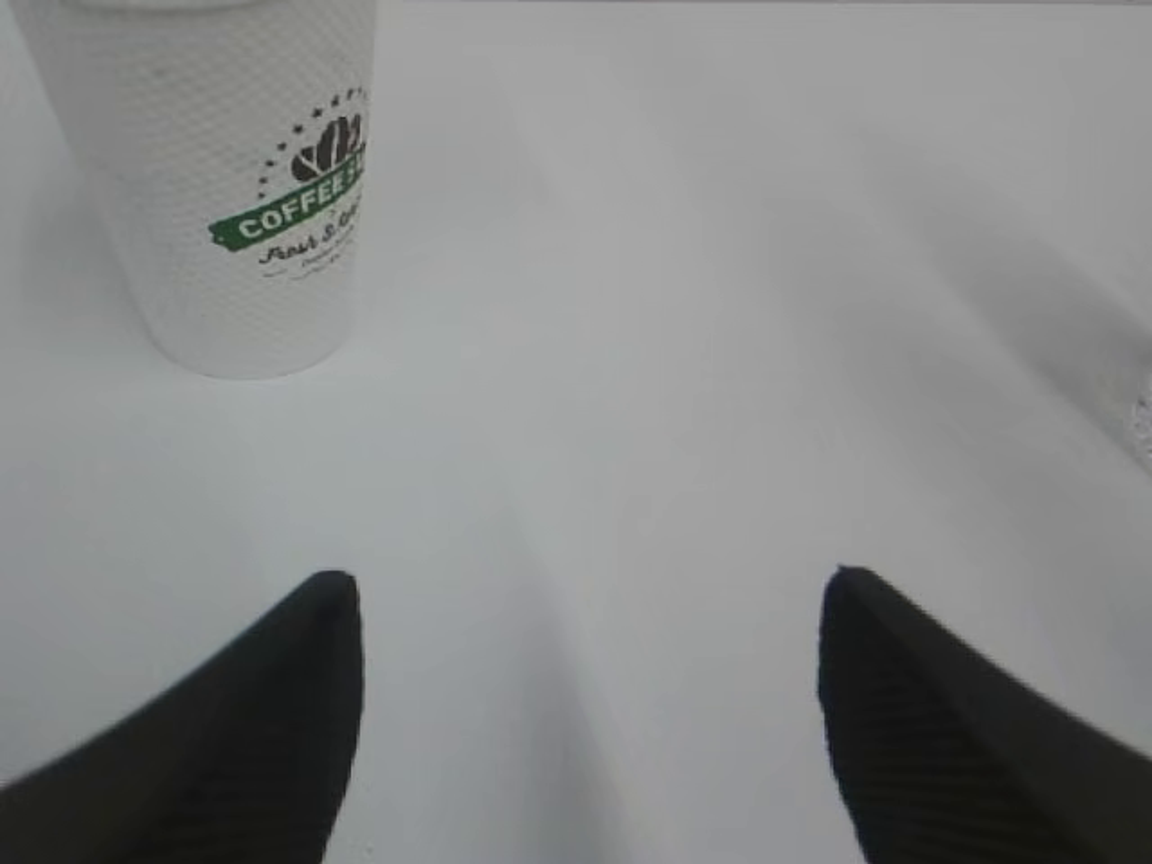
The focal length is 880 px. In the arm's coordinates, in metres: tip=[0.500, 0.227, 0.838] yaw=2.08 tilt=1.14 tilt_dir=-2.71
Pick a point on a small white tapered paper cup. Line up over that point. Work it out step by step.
Small white tapered paper cup: at (215, 179)
Going straight down, the gripper lands at: (518, 839)
Offset right in the image ≈ -0.081 m
Offset up in the image ≈ 0.106 m
Image right, in the arm's axes = (cos(yaw), sin(yaw)) = (cos(2.08), sin(2.08)) = (-0.487, 0.873)
Image up, in the arm's axes = (-sin(yaw), cos(yaw)) = (-0.873, -0.487)
Move = offset right × image right + offset up × image up = -0.081 × (-0.487, 0.873) + 0.106 × (-0.873, -0.487) = (-0.053, -0.122) m
Target = tip + move = (0.500, 0.227) + (-0.053, -0.122) = (0.447, 0.105) m
Distance to move = √((-0.053)² + (-0.122)²) = 0.133 m
Lined up before the move (within 0.02 m)? 0.133 ≥ 0.02, so no
